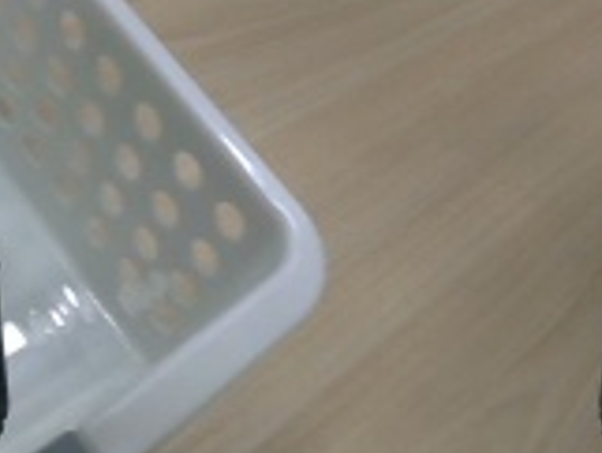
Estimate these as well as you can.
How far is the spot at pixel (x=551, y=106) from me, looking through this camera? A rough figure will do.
15 in
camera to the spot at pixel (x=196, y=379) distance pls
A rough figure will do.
6 in
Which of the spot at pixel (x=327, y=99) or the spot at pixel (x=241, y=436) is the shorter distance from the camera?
the spot at pixel (x=241, y=436)
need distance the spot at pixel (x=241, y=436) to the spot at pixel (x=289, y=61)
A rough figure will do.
6 in
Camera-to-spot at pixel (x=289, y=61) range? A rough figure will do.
13 in
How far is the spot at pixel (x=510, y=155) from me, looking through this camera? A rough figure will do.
13 in
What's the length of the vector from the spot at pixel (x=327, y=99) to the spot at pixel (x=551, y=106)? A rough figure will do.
5 in
